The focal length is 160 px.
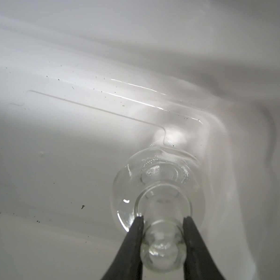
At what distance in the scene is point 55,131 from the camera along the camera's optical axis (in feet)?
0.693

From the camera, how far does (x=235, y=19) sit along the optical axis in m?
0.159

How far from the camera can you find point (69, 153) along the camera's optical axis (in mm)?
213

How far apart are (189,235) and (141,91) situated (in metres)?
0.152

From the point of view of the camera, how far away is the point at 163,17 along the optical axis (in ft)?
0.558

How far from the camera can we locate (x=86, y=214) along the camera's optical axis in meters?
0.223

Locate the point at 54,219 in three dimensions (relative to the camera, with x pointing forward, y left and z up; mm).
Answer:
(231, 110, -98)

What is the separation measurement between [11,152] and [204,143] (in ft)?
0.792

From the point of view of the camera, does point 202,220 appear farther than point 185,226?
Yes

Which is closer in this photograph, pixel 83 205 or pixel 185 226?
pixel 185 226

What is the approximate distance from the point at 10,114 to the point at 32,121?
0.026 metres

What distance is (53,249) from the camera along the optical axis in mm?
238

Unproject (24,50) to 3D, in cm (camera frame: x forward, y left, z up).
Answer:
(19.8, 12.8, 9.6)

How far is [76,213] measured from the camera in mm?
225

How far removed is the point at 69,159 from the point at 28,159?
0.167 feet

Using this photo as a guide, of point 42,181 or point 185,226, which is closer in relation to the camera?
point 185,226

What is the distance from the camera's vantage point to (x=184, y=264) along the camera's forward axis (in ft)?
0.260
